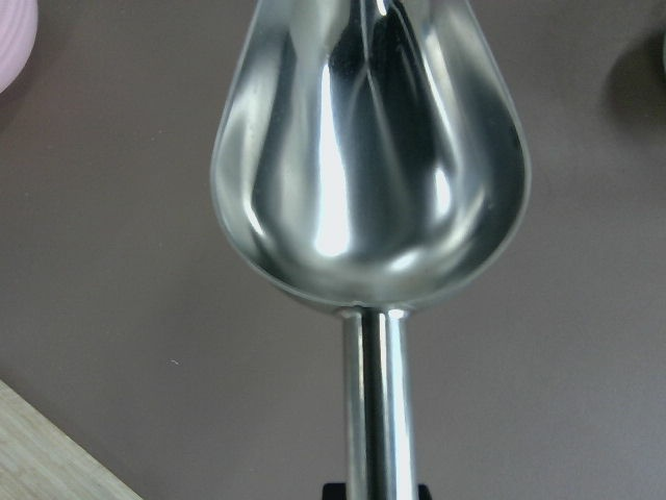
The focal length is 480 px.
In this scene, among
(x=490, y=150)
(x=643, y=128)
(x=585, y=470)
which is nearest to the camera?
(x=490, y=150)

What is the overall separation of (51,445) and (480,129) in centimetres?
36.0

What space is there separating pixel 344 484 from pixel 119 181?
1.109ft

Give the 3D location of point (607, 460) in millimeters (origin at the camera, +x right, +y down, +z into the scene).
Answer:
(187, 146, 329)

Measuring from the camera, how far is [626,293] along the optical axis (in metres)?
0.345

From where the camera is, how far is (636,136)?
0.361 metres

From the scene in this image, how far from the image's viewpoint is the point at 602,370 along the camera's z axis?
33.8 centimetres

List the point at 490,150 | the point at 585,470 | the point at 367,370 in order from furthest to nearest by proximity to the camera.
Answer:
the point at 585,470
the point at 490,150
the point at 367,370

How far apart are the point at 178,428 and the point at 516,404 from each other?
245mm

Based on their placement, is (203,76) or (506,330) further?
(203,76)

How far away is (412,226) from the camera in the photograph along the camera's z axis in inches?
5.54

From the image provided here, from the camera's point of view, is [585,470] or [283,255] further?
[585,470]

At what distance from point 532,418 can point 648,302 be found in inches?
4.63

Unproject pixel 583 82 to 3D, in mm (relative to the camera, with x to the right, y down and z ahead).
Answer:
(192, -128, 371)

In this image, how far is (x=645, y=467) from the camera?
0.327 metres

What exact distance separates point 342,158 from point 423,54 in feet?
0.146

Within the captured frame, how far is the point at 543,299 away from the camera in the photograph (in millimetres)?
349

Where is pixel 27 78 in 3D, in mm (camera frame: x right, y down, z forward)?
(-263, -146, 411)

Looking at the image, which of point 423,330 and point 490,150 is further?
point 423,330

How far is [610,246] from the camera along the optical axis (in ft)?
1.151

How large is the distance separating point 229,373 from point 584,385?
255 mm

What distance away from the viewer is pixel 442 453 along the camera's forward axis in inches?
13.33

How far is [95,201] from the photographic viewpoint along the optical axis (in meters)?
0.389
